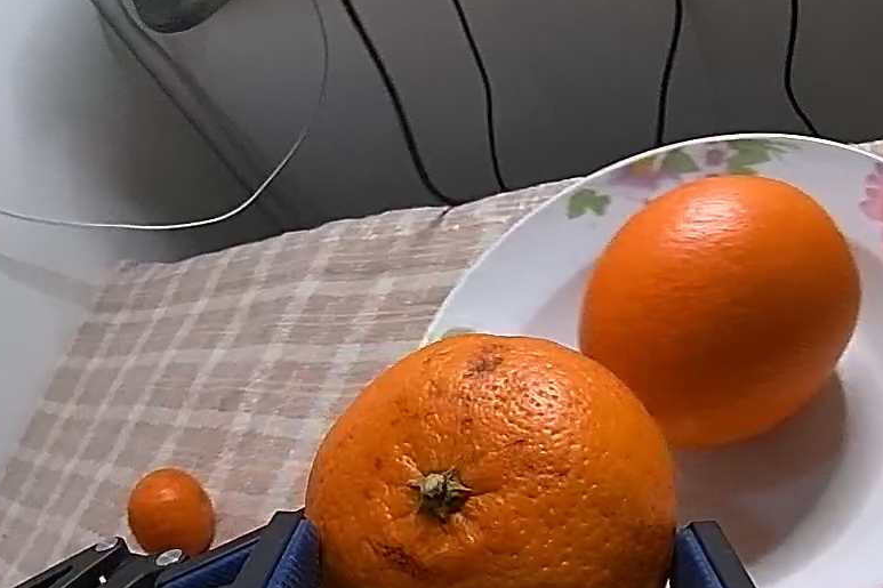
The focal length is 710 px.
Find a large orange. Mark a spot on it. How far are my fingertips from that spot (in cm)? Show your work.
Where the fingertips would meet: at (495, 546), depth: about 12.9 cm
Large orange: at (492, 493), depth: about 10.6 cm
Forward = object depth - fingertip depth = 10.6 - 12.9 = -2.3 cm
Right of the fingertips: about -0.1 cm
Down from the fingertips: about -1.5 cm
Distance = sqrt(forward^2 + right^2 + down^2) = sqrt((-2.3)^2 + (-0.1)^2 + (-1.5)^2) = 2.7 cm
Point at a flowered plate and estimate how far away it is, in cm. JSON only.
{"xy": [848, 514], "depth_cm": 15.3}
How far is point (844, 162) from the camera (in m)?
0.20
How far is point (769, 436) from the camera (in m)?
0.18
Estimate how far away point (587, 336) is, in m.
0.17
